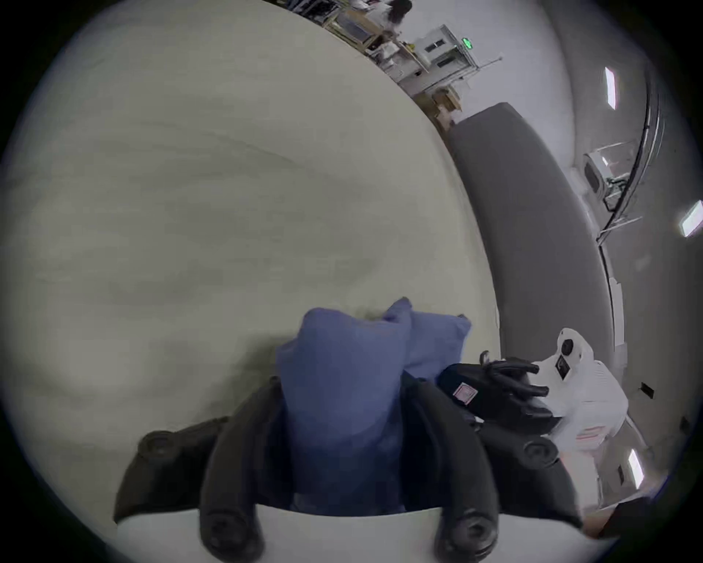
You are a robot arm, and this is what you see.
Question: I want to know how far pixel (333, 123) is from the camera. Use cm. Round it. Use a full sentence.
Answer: Looking through the camera, pixel (333, 123) is about 22 cm away.

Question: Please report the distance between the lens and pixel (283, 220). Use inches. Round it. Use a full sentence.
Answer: The distance between the lens and pixel (283, 220) is 6 in.

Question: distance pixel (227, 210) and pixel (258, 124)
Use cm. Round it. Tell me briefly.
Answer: Straight-line distance, pixel (227, 210) to pixel (258, 124): 10 cm.

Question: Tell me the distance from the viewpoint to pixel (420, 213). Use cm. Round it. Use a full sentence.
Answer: Pixel (420, 213) appears at a camera distance of 33 cm.

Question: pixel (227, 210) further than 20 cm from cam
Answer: no

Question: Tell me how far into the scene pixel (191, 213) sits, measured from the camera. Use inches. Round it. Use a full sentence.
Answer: Looking through the camera, pixel (191, 213) is about 4 in away.

